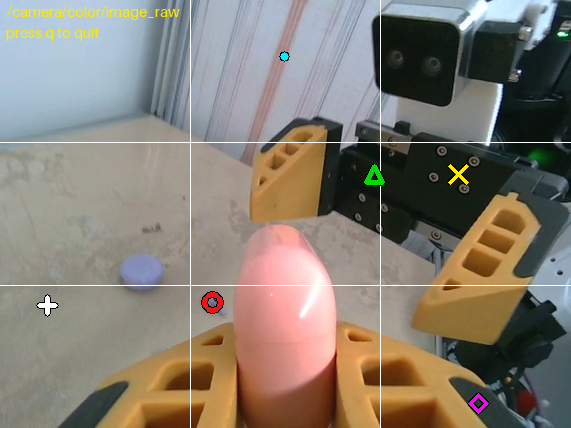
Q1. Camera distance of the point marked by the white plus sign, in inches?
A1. 14.0 inches

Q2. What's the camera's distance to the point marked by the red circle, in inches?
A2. 16.7 inches

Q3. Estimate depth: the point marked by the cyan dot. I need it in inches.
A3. 28.6 inches

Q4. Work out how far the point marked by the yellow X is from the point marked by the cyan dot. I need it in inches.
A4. 25.2 inches

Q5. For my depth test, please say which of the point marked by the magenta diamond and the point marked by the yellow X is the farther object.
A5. the point marked by the yellow X

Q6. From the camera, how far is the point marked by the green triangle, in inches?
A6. 8.2 inches

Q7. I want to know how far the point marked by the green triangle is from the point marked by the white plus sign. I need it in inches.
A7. 13.8 inches

